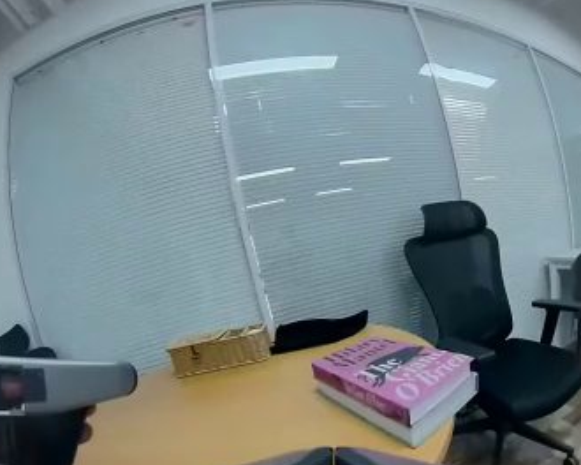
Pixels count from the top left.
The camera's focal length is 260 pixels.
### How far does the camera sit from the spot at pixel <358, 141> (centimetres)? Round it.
Approximately 120 cm.

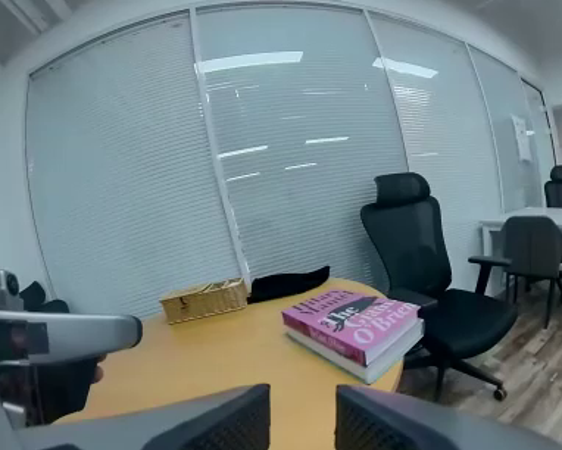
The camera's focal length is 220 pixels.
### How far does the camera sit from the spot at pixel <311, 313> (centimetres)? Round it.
Approximately 41 cm.

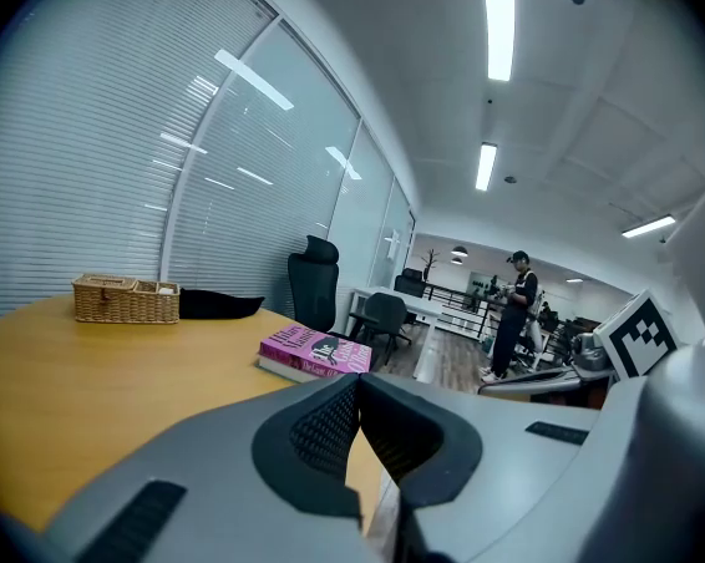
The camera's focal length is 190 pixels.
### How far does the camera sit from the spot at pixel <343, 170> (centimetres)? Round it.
Approximately 143 cm.

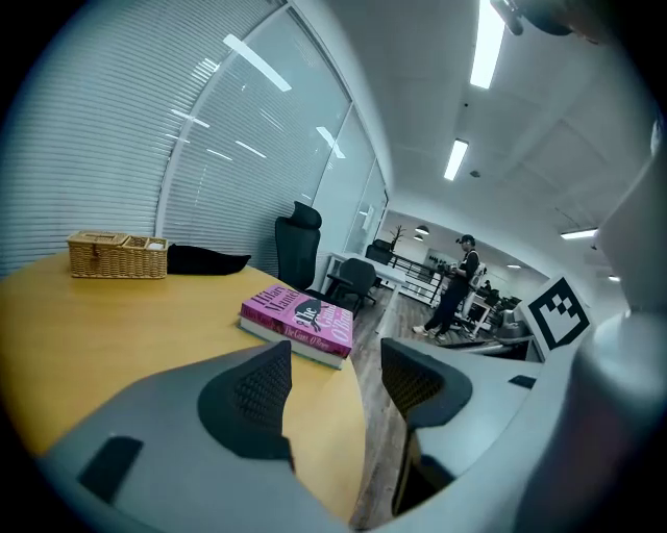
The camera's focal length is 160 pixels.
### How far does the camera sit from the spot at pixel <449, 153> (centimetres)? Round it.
Approximately 201 cm.

